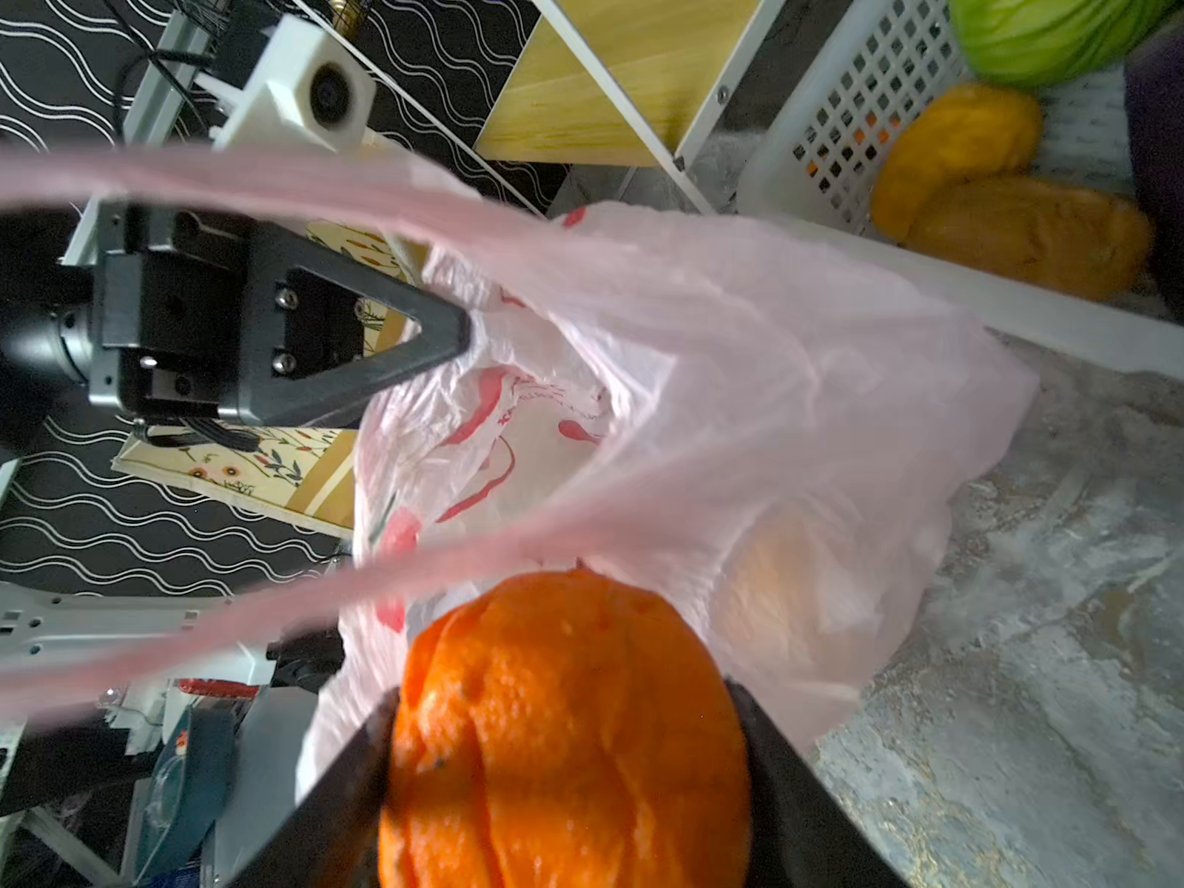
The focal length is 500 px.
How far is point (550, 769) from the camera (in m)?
0.06
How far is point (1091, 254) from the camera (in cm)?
20.7
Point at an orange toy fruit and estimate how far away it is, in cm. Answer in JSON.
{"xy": [567, 775], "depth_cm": 6.4}
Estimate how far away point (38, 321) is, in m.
0.19
